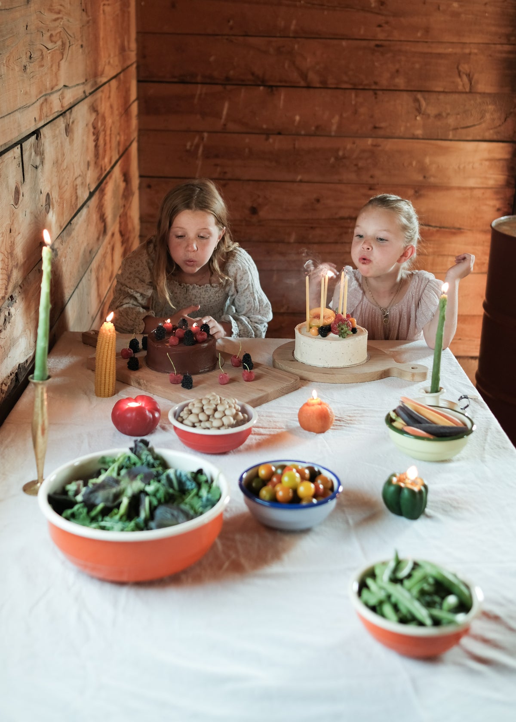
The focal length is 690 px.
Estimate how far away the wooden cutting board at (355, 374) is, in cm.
160.8
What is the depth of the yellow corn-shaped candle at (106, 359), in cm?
146.2
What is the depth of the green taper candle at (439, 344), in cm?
135.8
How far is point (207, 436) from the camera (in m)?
1.205
